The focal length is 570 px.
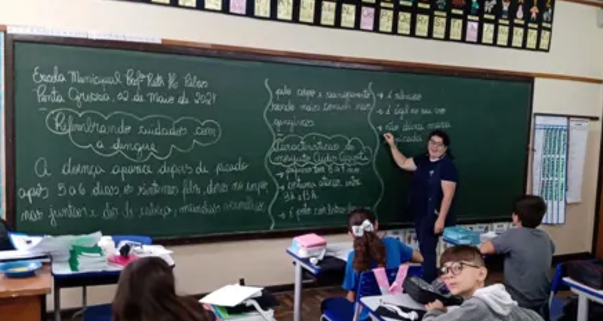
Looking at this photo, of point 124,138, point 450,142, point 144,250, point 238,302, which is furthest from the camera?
point 450,142

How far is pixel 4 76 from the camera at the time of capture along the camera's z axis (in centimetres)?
339

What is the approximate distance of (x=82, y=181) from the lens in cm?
365

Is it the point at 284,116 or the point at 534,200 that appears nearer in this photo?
the point at 534,200

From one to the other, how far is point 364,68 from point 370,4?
0.49 m

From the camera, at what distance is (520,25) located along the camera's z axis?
5.00 meters

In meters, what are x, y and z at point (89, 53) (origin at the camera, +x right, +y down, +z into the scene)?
(-1.32, -0.67, 3.58)

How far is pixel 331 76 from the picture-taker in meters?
4.32

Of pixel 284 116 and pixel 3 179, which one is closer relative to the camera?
pixel 3 179

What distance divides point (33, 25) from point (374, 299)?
2568 millimetres

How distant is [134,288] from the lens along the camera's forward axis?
1.92 meters

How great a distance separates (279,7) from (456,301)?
2.52 metres

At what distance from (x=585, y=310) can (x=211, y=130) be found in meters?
2.56

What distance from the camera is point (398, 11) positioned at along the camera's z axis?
4495 mm

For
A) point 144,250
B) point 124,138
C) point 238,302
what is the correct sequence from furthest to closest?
point 124,138
point 144,250
point 238,302

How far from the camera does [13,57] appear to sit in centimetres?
340

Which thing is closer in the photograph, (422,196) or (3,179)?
(3,179)

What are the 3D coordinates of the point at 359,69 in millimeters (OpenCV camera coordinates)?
(458, -713, 4406)

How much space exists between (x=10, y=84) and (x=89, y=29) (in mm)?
563

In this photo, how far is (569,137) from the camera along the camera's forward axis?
17.6ft

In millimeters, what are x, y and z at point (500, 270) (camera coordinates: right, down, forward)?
(1847, 1024, 5168)

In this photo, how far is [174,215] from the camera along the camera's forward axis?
12.9ft

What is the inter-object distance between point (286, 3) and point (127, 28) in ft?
3.71
